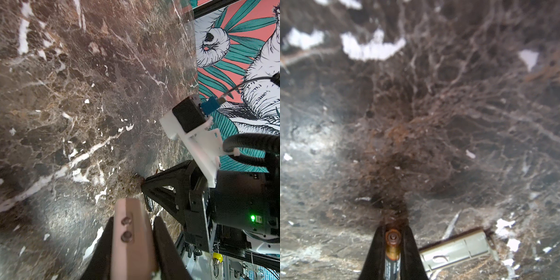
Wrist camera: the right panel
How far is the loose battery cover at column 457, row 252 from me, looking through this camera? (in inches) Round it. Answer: 4 inches
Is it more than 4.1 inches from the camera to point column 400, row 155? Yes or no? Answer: no
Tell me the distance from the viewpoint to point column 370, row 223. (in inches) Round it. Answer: 3 inches
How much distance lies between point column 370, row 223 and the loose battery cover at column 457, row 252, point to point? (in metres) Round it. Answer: 0.06 metres
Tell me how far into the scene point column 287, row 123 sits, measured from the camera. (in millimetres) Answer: 56 millimetres
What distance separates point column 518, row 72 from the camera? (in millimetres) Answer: 69 millimetres
